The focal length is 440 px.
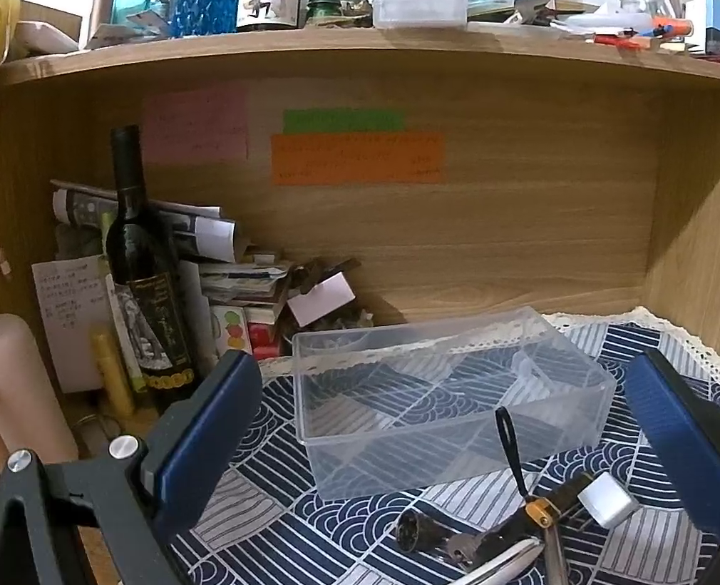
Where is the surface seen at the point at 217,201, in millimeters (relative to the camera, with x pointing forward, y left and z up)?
(518, 179, 106)

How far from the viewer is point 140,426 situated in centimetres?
41.3

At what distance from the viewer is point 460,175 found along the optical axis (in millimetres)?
506

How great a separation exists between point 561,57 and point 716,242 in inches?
12.86

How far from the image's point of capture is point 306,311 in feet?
1.610

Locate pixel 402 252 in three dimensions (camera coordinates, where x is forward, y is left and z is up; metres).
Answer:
(0.545, -0.053, 0.049)

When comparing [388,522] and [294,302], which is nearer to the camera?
[388,522]

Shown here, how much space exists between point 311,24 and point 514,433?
0.341 meters

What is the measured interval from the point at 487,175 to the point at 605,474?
372 millimetres

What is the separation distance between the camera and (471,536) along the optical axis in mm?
279

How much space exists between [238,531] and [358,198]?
38.5 cm

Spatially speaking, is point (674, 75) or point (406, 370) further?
point (406, 370)

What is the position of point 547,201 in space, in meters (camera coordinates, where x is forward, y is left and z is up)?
(0.517, -0.240, 0.114)

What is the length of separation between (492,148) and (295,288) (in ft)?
0.947

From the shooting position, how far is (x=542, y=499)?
0.271 m

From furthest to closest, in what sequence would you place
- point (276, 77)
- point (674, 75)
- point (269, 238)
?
point (269, 238), point (276, 77), point (674, 75)

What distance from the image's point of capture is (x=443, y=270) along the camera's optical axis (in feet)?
1.818

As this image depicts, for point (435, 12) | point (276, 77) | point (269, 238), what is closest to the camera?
point (435, 12)

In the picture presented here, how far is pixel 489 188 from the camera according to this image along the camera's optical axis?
512 millimetres

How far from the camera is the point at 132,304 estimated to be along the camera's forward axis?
35.8cm

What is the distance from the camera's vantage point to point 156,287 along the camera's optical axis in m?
0.361

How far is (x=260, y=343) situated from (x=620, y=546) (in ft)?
1.290

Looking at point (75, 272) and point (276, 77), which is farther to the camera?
point (276, 77)
